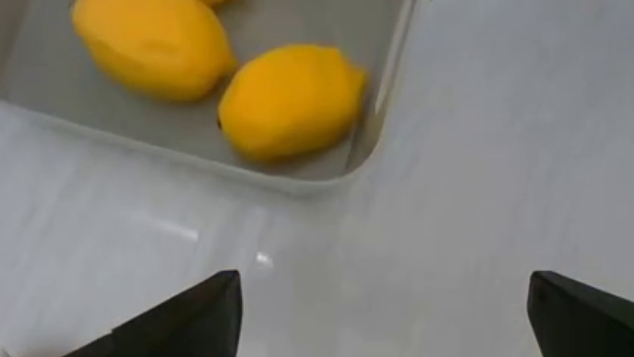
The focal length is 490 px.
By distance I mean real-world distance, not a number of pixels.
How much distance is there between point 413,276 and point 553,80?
0.447 feet

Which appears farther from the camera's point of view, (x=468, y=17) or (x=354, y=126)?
(x=468, y=17)

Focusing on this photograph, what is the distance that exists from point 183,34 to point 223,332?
16.5 cm

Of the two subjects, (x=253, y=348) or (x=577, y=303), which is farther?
(x=253, y=348)

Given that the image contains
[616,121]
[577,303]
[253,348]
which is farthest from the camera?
[616,121]

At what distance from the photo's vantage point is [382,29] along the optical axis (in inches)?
10.67

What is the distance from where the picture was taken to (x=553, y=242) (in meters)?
0.258

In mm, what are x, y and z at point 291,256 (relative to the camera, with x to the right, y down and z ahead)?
(-13, 41, 253)

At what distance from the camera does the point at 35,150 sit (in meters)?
0.259

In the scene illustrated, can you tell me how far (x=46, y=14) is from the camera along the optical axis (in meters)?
0.269

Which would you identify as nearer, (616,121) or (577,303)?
(577,303)

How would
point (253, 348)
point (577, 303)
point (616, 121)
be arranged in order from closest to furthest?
point (577, 303) < point (253, 348) < point (616, 121)

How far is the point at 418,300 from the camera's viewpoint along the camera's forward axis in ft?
0.822

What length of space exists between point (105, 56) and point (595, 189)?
25.8 centimetres

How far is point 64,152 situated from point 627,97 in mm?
309

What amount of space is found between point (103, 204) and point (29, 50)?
8.9 cm

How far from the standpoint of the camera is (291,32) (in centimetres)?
27.1

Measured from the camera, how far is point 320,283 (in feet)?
0.823

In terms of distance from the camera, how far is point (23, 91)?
26.0 centimetres

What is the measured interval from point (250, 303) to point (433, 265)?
9.7cm

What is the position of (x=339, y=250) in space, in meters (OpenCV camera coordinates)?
(0.012, 0.038, 0.254)

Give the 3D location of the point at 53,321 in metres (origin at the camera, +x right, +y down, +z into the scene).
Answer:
(-0.130, 0.071, 0.244)

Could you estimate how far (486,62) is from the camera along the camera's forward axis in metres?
0.275
